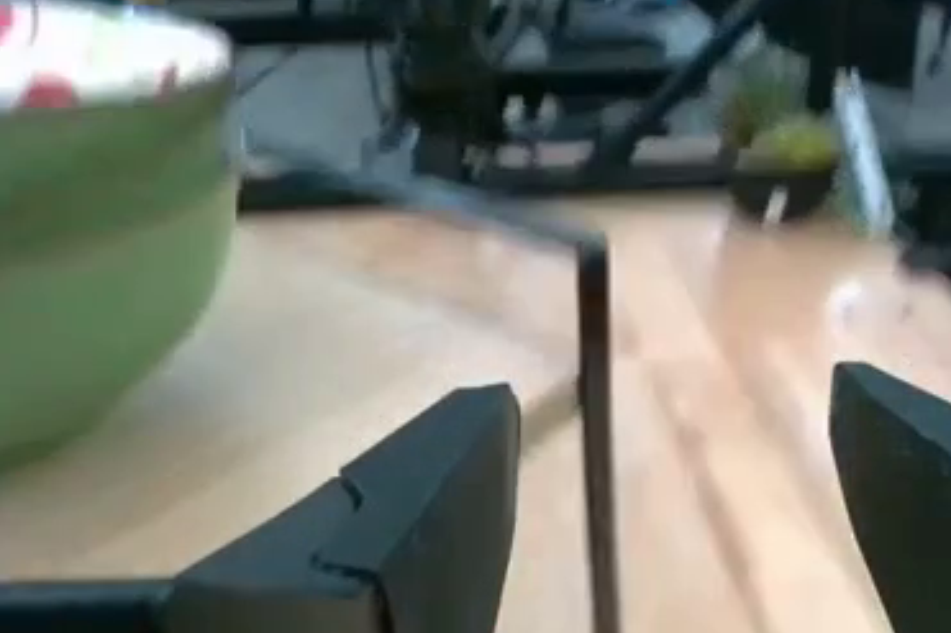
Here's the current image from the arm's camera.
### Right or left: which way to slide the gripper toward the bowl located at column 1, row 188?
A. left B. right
A

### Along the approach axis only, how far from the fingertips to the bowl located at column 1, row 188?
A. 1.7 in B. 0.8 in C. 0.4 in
B

